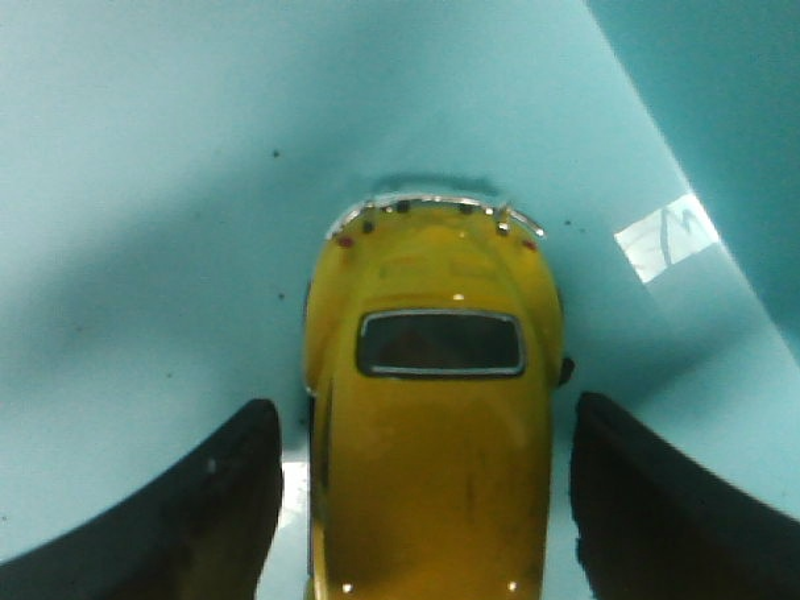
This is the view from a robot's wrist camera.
> Would you need to slide right to line up with the blue box located at (158,147)?
nope
> Estimate the straight-line distance from the gripper tips to the yellow beetle located at (432,421).
~2.5 centimetres
> In image space from the wrist cam, does the gripper go up or down toward the blue box located at (158,147)?
up
